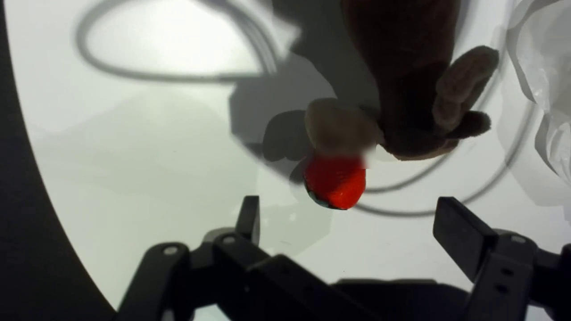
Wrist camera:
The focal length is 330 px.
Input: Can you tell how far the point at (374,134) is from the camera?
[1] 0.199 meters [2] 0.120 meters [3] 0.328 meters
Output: 1
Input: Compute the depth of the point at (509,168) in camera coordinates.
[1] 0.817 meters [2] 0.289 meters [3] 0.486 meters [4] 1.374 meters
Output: 2
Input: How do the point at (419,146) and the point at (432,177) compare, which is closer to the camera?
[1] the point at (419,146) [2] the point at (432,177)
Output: 1
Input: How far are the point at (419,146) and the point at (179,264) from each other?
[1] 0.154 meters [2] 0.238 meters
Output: 1
